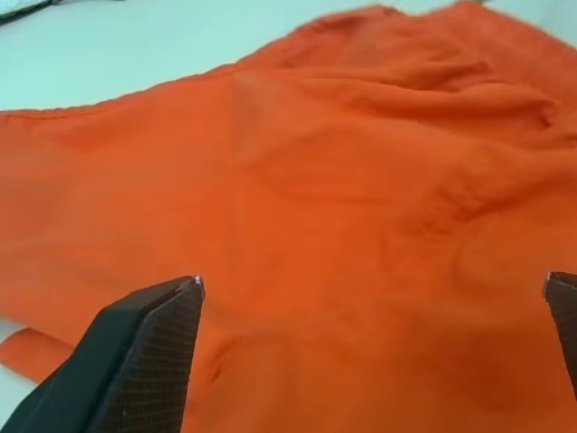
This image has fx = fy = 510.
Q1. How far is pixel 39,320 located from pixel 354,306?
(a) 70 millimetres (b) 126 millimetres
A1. (b)

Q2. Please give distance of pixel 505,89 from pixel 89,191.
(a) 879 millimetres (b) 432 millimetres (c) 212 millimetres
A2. (c)

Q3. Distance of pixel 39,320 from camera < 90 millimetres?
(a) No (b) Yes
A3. (a)

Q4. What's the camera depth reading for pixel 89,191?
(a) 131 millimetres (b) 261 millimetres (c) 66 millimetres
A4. (b)

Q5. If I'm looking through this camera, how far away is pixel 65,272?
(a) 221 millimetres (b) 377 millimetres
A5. (a)

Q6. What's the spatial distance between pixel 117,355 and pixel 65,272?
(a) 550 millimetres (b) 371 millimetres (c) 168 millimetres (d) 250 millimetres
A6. (c)

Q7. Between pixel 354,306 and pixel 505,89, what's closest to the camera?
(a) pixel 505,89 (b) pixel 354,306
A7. (b)

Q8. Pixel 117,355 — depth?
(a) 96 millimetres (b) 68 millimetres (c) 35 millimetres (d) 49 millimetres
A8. (b)

